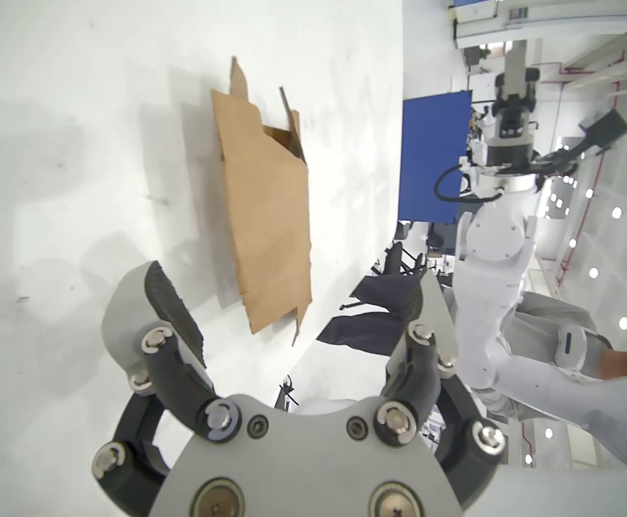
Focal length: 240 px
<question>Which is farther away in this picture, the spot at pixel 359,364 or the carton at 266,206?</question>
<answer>spot at pixel 359,364</answer>
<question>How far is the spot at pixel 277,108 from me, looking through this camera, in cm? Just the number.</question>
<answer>21.3</answer>
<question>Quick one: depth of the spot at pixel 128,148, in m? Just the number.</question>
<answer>0.123</answer>
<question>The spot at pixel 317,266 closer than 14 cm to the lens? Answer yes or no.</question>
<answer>no</answer>
